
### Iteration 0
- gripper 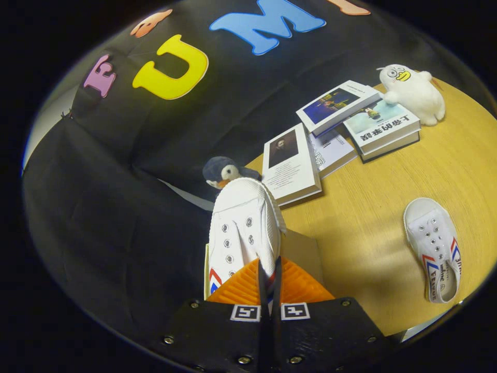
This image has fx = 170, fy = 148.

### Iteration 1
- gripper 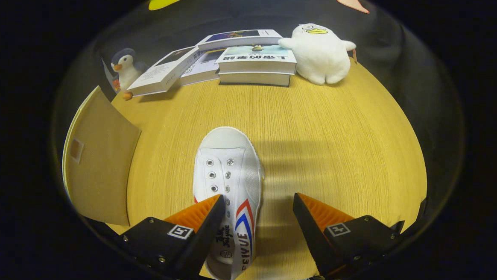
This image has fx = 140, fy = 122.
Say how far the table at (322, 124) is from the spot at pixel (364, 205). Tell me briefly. roughly 18.1 centimetres
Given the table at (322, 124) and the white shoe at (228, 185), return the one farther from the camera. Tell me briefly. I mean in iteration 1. The table, by depth.
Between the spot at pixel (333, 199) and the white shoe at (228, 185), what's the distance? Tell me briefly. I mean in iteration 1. 15.1 centimetres
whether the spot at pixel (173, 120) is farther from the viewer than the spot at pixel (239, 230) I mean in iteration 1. yes
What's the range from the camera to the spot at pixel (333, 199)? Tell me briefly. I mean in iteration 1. Looks like 15.9 centimetres.
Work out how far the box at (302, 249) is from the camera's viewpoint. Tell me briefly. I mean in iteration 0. 27.5 centimetres from the camera.
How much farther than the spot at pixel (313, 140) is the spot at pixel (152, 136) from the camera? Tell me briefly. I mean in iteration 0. 27.5 centimetres.
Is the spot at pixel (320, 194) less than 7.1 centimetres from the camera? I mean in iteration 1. no
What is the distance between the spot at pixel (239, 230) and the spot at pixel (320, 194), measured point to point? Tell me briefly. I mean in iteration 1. Estimated: 12.5 centimetres.
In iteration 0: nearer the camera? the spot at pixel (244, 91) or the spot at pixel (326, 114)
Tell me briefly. Pretty sure it's the spot at pixel (326, 114).
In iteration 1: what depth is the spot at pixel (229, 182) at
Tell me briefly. 14.8 centimetres or so.
